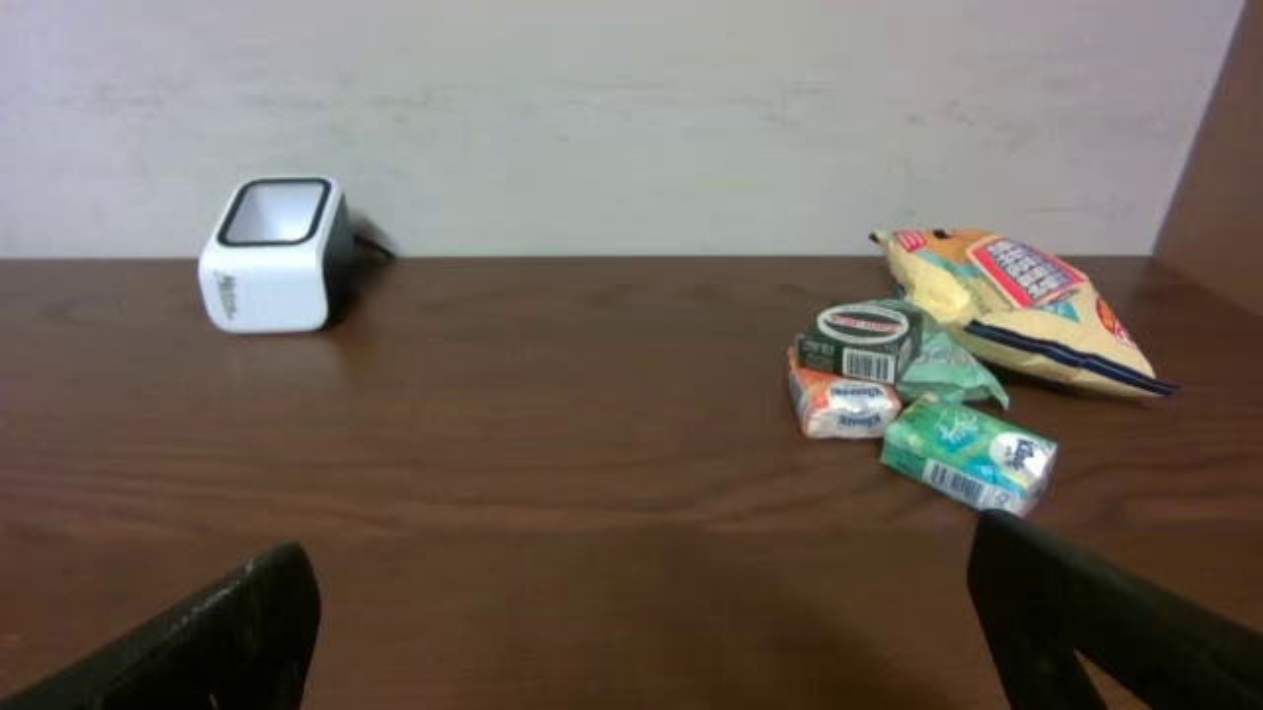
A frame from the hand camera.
How much jaw opening does the packet at (979, 460) require in inches? -> Something like 1.9 inches.
I want to know how far the yellow snack bag at (983, 273) is from the camera. (in inches) -> Somewhere near 18.9 inches.
Which lies at a shorter distance from the camera: the packet at (979, 460) or the barcode at (871, 365)? -> The packet, by the look of it.
